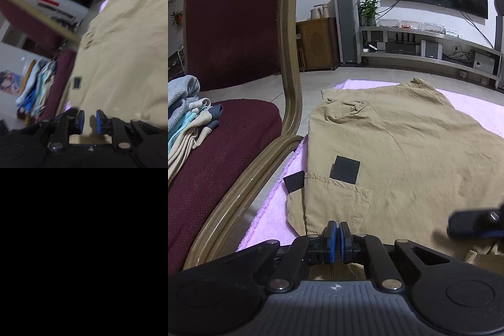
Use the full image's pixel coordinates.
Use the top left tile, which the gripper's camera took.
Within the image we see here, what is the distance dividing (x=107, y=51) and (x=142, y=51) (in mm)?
93

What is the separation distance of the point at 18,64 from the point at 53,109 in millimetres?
3197

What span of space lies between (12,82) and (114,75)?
3.49 m

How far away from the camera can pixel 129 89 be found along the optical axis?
136mm

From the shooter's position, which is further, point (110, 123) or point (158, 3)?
point (158, 3)

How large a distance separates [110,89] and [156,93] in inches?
3.06

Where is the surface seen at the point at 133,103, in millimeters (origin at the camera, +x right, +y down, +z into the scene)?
(57, 22, 123)

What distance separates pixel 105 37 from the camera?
0.25 m

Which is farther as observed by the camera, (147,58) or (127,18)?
(127,18)

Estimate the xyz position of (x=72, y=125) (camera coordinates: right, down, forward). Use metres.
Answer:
(-0.010, 0.035, 0.094)

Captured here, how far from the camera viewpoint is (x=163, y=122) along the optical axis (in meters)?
0.08

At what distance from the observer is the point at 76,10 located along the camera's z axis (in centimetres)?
235.1

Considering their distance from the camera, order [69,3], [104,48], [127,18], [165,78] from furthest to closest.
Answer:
[69,3] > [104,48] > [127,18] > [165,78]

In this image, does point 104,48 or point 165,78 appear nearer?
point 165,78

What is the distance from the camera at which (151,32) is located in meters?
0.12

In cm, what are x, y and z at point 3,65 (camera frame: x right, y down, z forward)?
(-242.3, -55.5, 282.0)

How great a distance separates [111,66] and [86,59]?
0.448 ft

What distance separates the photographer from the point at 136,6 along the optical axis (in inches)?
6.76

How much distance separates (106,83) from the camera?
0.592 feet

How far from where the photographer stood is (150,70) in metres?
0.11

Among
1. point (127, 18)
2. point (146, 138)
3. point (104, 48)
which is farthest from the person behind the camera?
point (104, 48)

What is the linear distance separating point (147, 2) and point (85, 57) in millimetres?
223

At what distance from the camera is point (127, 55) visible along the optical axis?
6.25 inches
